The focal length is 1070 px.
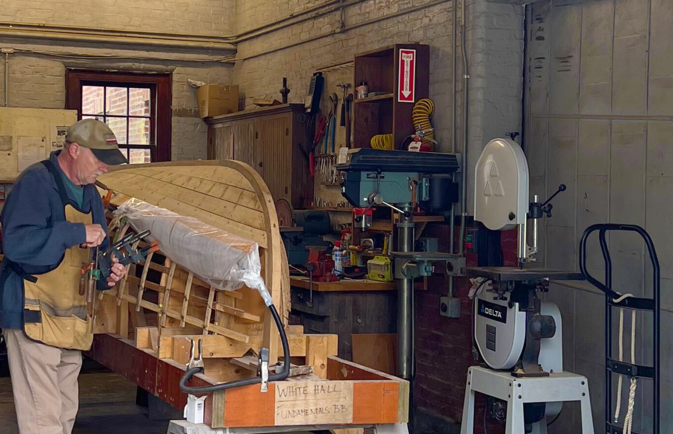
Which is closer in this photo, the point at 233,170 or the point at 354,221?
the point at 233,170

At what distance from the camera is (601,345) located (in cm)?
606

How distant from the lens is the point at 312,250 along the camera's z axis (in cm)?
761

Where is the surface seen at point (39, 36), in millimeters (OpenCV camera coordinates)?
(-2989, -1824, 10716)

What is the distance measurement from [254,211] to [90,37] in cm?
655

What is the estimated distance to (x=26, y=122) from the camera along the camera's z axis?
9589 mm

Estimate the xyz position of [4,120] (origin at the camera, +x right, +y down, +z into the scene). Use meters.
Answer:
(-2.99, -0.87, 9.52)

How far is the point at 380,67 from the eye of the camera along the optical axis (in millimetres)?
7851

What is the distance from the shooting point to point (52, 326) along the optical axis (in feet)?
14.4

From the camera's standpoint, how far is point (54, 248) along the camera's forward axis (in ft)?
14.2

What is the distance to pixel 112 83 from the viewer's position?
11260 millimetres

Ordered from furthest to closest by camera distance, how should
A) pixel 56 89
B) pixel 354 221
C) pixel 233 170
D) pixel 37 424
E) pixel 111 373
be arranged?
pixel 56 89 → pixel 111 373 → pixel 354 221 → pixel 233 170 → pixel 37 424

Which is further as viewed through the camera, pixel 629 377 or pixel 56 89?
pixel 56 89

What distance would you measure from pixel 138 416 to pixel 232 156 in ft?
12.8

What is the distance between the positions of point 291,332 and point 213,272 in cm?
43

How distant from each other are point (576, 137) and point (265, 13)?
4.93 m

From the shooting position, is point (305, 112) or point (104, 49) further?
point (104, 49)

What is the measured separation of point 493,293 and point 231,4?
6.63 metres

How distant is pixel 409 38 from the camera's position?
7.68 metres

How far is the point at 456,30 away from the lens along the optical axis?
23.0 ft

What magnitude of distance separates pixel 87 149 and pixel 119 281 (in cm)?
85

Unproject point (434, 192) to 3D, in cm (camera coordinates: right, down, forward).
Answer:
(61, -15, 685)

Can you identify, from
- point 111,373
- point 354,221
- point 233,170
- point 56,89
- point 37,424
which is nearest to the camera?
point 37,424
